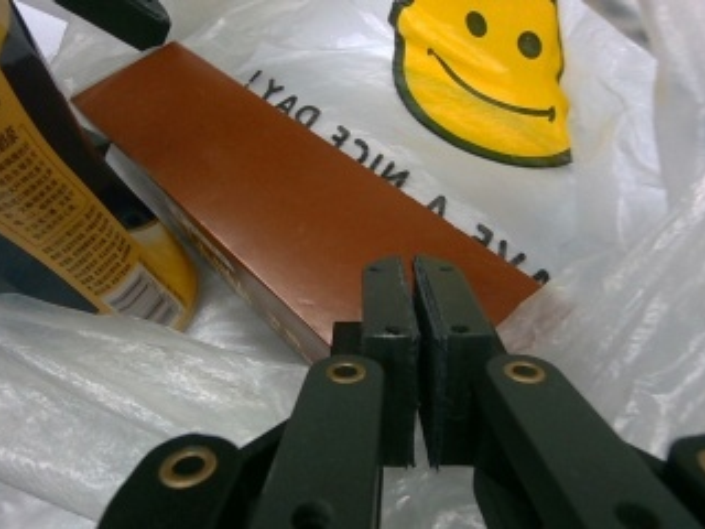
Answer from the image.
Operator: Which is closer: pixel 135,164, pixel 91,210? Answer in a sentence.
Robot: Pixel 91,210 is nearer the lens.
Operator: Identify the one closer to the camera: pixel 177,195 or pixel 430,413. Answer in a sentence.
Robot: Pixel 430,413 is in front.
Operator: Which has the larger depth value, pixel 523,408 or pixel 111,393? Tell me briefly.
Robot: Looks like pixel 111,393.
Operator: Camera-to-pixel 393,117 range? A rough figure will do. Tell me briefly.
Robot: Close to 9 in.
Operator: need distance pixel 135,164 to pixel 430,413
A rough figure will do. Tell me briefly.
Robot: Straight line: 5 in.
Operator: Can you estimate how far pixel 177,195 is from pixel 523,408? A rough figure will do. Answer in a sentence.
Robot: It's about 5 in.
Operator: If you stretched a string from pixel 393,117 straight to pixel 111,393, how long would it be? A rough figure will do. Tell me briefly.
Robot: About 7 in apart.
